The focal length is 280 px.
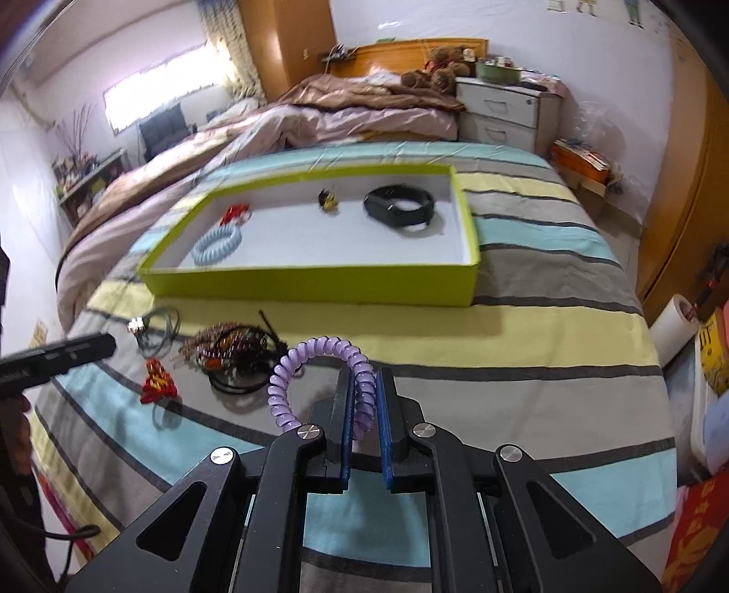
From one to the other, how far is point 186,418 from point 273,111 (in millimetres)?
901

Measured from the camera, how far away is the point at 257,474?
6.1 centimetres

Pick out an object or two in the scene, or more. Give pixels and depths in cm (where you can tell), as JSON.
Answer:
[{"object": "purple coil bracelet", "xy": [319, 379]}, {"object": "bright window", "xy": [155, 98]}, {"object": "green tray", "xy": [319, 288], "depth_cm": 17.1}, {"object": "wooden headboard", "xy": [406, 48]}, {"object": "curtain", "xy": [228, 46]}, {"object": "bed", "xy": [319, 119], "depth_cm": 82.4}]

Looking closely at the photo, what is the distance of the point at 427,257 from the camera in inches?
7.76

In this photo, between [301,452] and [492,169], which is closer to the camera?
[301,452]

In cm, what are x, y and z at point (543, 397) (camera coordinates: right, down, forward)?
(9.5, 4.7, 11.9)

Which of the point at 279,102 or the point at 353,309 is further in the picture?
the point at 279,102

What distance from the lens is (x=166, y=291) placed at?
0.21m

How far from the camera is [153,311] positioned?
0.20 metres

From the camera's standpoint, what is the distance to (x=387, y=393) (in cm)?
9.4

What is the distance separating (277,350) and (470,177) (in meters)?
0.28

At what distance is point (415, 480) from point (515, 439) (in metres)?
0.08

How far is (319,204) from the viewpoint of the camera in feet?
0.85

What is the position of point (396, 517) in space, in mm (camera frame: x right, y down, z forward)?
(15, 90, 95)

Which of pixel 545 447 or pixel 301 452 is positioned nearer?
pixel 301 452

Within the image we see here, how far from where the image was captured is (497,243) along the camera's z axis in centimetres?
19.7

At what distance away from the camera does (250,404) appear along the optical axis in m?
0.14

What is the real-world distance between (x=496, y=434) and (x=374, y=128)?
1051mm
